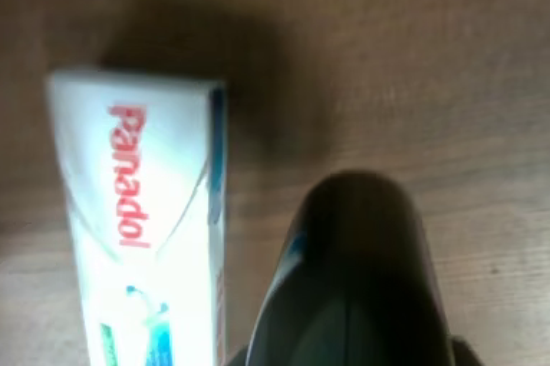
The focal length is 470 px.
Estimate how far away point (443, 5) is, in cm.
14.5
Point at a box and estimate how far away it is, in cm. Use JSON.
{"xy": [137, 122], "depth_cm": 14.4}
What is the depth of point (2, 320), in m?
0.219
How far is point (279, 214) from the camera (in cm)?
17.8
